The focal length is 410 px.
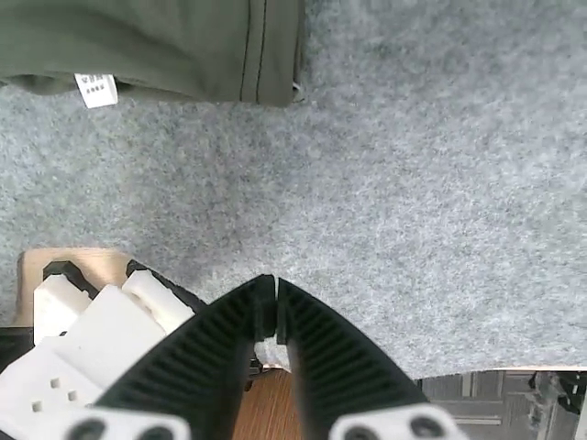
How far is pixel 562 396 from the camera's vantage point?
104.3 centimetres

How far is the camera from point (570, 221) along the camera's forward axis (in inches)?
6.96

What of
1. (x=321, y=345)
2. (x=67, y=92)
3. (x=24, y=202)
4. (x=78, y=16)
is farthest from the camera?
(x=24, y=202)

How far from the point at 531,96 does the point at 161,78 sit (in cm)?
14.0

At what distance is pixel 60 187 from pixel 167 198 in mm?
56

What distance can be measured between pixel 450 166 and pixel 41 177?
0.197 metres

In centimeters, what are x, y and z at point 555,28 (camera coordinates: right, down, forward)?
(8.9, -6.7, 14.4)

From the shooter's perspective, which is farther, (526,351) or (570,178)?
(526,351)

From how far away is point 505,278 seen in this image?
0.195 meters

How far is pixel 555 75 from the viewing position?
151mm

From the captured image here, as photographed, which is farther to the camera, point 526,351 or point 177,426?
point 526,351

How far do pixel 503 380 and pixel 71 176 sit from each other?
1253mm

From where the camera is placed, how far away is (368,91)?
0.164m

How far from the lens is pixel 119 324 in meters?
0.196

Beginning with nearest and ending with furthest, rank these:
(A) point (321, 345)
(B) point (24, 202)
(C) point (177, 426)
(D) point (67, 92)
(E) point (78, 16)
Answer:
(C) point (177, 426)
(A) point (321, 345)
(E) point (78, 16)
(D) point (67, 92)
(B) point (24, 202)

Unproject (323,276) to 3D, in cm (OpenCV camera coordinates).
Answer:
(1.1, 2.9, 21.1)

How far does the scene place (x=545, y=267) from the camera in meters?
0.189

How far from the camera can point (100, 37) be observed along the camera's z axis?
0.509 feet

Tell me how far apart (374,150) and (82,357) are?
14.9cm

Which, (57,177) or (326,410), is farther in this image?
(57,177)

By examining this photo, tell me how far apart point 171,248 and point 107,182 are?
45 millimetres

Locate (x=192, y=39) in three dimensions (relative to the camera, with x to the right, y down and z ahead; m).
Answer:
(-0.044, -0.072, 0.165)

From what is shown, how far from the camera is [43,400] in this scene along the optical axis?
0.504 feet
